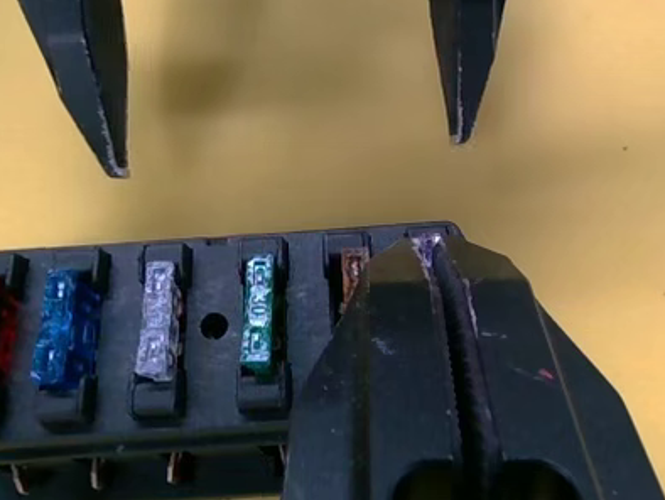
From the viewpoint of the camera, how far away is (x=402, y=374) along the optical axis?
66mm

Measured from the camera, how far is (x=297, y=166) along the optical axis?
0.508 ft

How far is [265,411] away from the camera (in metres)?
0.108

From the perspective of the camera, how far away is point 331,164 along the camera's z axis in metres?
0.154

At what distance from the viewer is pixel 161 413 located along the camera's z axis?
0.107 metres

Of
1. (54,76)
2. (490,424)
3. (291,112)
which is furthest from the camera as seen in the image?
(291,112)

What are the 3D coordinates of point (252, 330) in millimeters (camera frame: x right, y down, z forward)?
(-13, 12, 106)

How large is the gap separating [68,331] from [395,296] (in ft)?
0.202

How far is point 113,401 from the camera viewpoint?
0.111m

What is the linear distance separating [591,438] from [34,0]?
126mm

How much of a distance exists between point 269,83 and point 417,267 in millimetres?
93

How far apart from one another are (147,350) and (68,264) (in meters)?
0.024

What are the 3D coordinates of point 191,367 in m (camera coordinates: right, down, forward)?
(-0.023, 0.019, 0.112)

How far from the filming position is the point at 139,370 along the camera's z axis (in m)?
0.107

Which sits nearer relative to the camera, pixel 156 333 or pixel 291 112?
pixel 156 333

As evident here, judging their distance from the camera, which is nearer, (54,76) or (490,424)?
(490,424)

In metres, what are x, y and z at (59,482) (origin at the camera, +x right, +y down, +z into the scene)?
(-0.049, 0.041, 0.123)

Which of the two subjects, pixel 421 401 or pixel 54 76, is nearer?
pixel 421 401

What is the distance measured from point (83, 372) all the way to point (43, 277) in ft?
0.069

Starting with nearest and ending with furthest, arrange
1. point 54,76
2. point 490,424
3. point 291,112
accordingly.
1. point 490,424
2. point 54,76
3. point 291,112

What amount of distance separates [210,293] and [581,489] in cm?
7.5

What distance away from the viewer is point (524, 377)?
65 millimetres

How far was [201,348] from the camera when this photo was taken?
4.44 inches
